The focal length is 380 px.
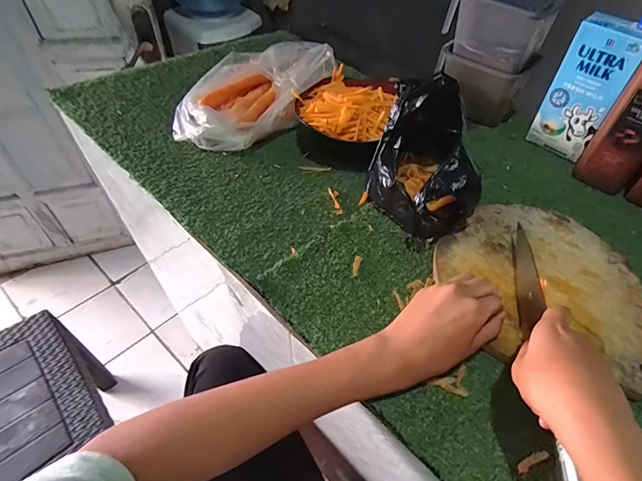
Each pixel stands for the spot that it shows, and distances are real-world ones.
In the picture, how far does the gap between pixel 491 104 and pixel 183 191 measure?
532mm

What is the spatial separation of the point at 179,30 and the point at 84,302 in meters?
1.164

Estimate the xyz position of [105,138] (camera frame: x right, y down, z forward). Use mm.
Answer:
(-319, -153, 595)

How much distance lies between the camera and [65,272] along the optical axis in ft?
5.543

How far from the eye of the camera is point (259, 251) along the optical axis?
18.44 inches

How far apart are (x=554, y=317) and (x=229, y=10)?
1.555 m

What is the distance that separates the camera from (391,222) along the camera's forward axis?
510 mm

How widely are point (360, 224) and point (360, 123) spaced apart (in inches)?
6.57

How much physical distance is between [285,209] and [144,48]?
94.1 centimetres

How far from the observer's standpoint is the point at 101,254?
1743 millimetres

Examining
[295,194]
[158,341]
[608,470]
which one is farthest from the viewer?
[158,341]

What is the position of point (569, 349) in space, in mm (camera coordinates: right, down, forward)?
(185, 81, 266)

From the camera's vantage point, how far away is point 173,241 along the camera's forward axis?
165.3cm

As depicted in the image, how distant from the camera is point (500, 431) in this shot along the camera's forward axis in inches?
13.20

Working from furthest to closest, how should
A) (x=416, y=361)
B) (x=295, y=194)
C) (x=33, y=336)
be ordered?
(x=33, y=336) > (x=295, y=194) > (x=416, y=361)

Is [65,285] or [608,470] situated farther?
[65,285]

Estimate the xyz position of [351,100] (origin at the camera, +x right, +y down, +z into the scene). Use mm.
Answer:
(48, -213, 573)

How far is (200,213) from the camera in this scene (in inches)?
19.94

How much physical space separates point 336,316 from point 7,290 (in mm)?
1758

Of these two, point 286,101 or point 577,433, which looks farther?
point 286,101

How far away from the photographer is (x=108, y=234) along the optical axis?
1.705 meters

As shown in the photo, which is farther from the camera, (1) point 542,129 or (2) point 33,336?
(2) point 33,336

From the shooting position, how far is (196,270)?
62.28 inches
